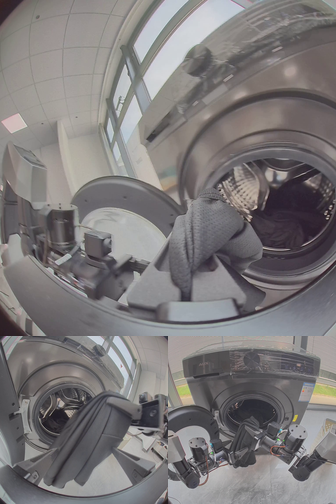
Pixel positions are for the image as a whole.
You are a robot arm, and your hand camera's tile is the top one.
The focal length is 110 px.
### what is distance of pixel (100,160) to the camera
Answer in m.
The estimated depth of pixel (100,160) from the camera is 3.276 meters.

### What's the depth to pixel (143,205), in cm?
From the lens, pixel (143,205) is about 27.7 centimeters away.

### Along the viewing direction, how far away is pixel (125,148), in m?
Seen from the camera, pixel (125,148) lies at a depth of 2.413 meters.

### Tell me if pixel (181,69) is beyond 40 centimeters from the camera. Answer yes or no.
No.

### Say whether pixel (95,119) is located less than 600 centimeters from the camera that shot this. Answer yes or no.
Yes.

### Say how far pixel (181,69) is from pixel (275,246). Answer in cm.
Pixel (275,246) lies at a distance from pixel (181,69) of about 49.8 centimeters.

